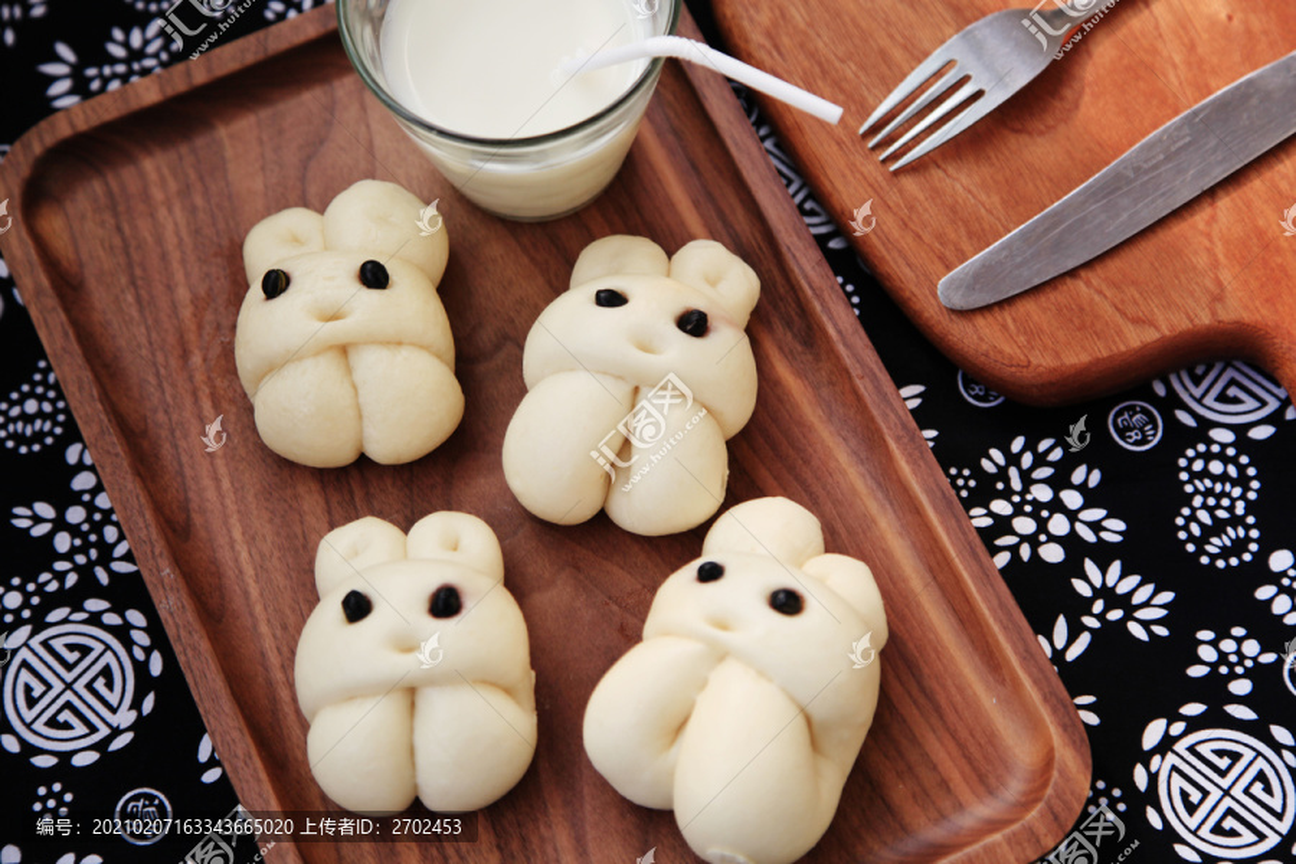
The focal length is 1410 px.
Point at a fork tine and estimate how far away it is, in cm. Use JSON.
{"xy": [958, 124], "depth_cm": 47.4}
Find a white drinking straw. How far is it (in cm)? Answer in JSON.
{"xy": [714, 62], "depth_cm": 41.7}
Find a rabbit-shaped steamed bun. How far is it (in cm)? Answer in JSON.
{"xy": [414, 674], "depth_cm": 40.1}
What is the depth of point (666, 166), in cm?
48.6
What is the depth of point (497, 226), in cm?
47.9
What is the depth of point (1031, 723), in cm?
43.1
